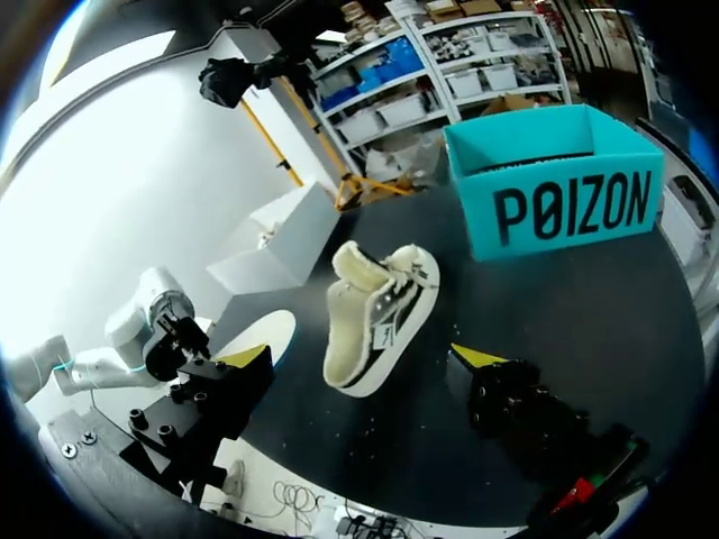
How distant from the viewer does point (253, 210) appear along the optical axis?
1.798m

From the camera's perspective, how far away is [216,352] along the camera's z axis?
0.568 m

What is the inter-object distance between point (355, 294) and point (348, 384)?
0.427 ft

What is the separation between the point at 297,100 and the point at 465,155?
192.9 centimetres

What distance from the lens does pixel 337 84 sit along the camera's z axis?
2038 millimetres

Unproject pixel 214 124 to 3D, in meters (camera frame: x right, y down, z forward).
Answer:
(-1.238, -1.200, 1.443)

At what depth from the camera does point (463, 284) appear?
350mm

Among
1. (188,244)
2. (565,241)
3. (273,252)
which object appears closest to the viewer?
(565,241)

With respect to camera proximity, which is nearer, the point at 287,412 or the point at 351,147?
the point at 287,412

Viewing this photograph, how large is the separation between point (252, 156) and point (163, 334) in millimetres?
2007

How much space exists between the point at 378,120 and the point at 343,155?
0.570 metres

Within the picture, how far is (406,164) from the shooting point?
224.9 centimetres

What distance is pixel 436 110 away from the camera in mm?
1770

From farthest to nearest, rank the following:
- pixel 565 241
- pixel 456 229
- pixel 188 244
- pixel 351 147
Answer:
1. pixel 351 147
2. pixel 188 244
3. pixel 456 229
4. pixel 565 241

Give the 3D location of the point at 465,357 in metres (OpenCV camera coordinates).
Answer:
(0.045, 0.039, 0.091)

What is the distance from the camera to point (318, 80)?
76.98 inches

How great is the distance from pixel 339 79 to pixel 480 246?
2.635 meters

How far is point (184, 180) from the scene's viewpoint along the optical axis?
4.238 feet

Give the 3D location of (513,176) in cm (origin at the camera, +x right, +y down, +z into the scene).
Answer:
(19.1, -11.3, 23.8)

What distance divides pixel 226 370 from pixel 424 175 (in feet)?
5.983

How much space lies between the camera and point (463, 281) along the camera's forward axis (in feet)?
1.158

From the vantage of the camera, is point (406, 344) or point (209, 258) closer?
point (406, 344)

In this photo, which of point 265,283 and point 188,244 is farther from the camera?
point 188,244
